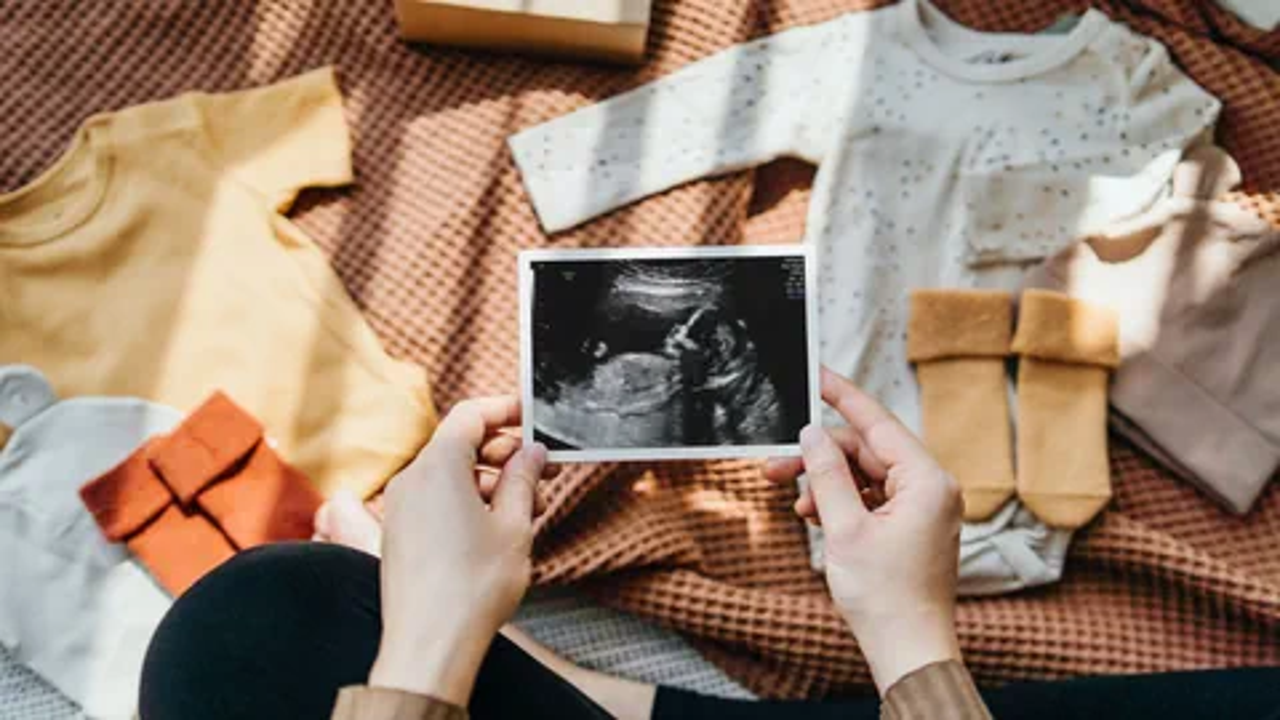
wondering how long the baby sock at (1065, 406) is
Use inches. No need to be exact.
4
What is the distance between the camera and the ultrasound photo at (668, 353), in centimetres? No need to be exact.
76
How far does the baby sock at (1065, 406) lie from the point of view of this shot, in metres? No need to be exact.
0.90
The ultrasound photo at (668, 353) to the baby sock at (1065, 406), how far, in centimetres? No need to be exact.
23
